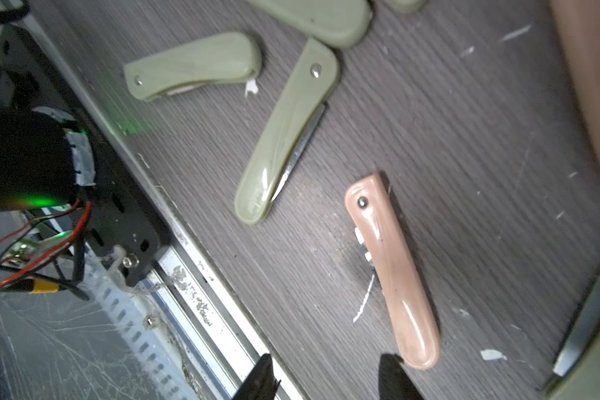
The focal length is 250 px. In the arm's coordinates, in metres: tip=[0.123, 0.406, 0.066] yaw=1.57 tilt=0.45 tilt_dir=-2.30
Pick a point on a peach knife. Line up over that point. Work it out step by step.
Peach knife: pixel (368, 207)
Going straight down, the gripper lands at: (366, 300)
Offset right in the image ≈ 0.001 m
Offset up in the image ≈ 0.052 m
Image right, in the arm's axes = (cos(yaw), sin(yaw)) = (cos(1.57), sin(1.57)) = (0.001, 1.000)
Image up, in the arm's axes = (-sin(yaw), cos(yaw)) = (-1.000, 0.001)
Move = offset right * image right + offset up * image up = 0.001 * (0.001, 1.000) + 0.052 * (-1.000, 0.001) = (-0.052, 0.001) m
Target = tip + move = (0.123, 0.406) + (-0.052, 0.001) = (0.071, 0.407) m
Distance to move = sqrt((-0.052)^2 + 0.001^2) = 0.052 m
Lined up to begin with (within 0.02 m)? 0.052 >= 0.02, so no
